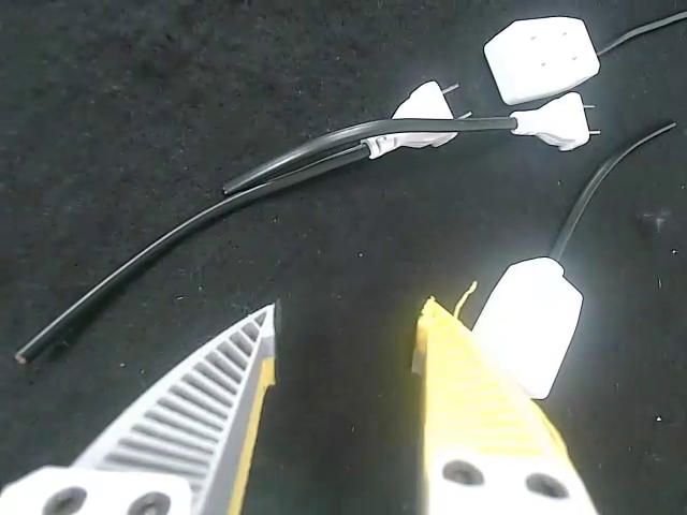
Q: Is the distance from the camera to point (649,127) smaller than the distance from the camera to point (370,42)?
A: nope
Q: Give me the direct distance from point (302,343) to point (178,137). In inches, please.
A: 3.2 in
Q: Which sits further from the lens, point (302,343) or point (676,306)?
A: point (676,306)
Q: Tell me if point (156,26) is farther away than point (27,291).
A: yep
Q: Can you estimate how far point (370,42) is from point (27,291) in inches?
A: 5.9 in
Q: Along the viewing direction, how far away is point (178,137) in inches?
A: 6.4 in
Q: how far point (156,26) from point (649,127)
In inches, please.
A: 9.0 in
